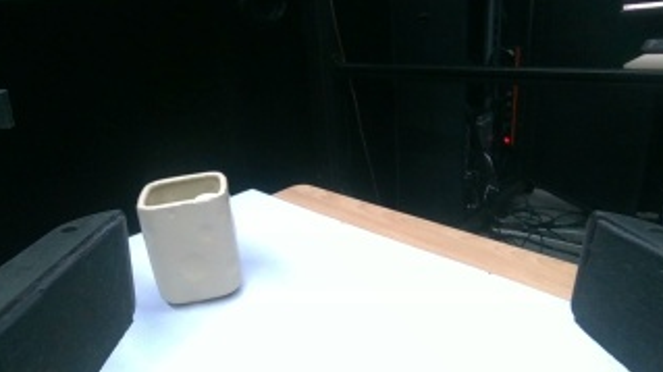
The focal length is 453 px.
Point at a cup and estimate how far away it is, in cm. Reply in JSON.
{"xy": [188, 236], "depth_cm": 41.4}
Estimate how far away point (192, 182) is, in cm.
47.9
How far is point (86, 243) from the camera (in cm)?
7.6
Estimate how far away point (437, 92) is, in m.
1.56
